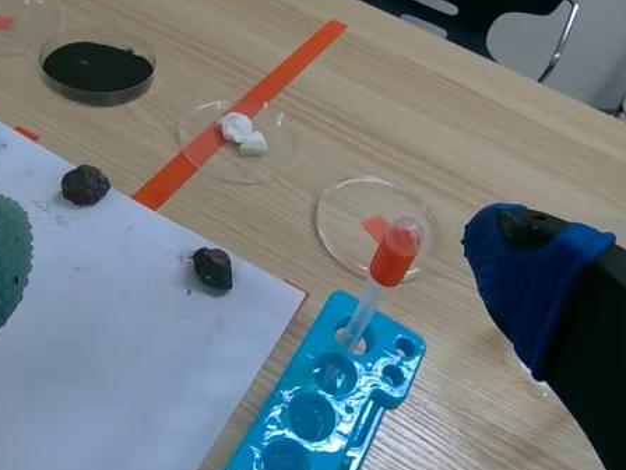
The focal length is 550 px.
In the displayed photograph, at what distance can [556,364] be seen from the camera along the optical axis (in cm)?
9.5

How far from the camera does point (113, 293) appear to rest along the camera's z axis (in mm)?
311

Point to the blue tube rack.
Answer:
(315, 430)

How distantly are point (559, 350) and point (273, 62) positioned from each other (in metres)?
0.437

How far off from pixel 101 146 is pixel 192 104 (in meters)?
0.083

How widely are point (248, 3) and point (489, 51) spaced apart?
0.803 meters

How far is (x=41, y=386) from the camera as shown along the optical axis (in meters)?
0.270

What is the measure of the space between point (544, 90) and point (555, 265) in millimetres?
538

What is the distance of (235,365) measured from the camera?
11.87 inches

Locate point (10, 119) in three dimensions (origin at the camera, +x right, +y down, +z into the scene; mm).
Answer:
(-213, -81, 373)

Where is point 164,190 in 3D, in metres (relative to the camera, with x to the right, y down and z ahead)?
(-0.101, -0.030, 0.366)

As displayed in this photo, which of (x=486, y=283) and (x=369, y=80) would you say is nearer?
(x=486, y=283)

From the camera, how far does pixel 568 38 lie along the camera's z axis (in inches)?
44.74

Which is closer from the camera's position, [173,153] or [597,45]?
[173,153]

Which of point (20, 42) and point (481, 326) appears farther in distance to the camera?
point (20, 42)

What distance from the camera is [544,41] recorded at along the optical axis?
115.2cm

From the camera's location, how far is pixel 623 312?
7.8 centimetres

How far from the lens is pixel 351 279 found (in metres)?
0.358
